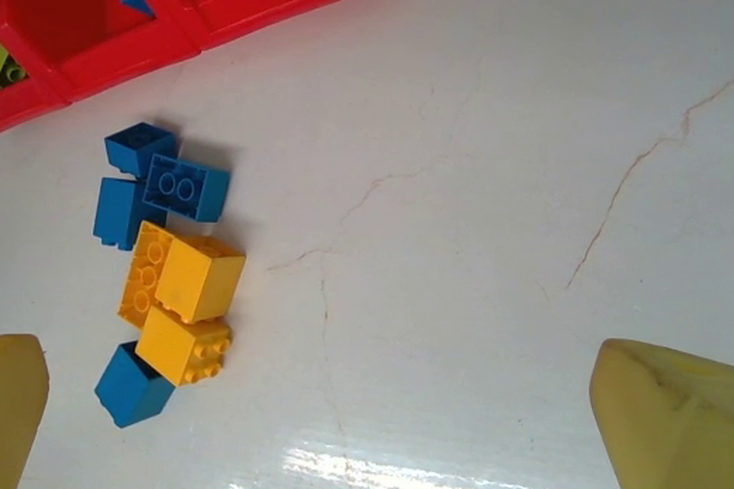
(1) Which direction, left or right, would a camera pan that heads toward the square yellow-orange brick seen at (199, 278)?
Solution: left
(2) If the goal is to get the blue lego seen at (131, 391) nearer the photo's vertical midline, should I tap its right or left side?
Solution: left
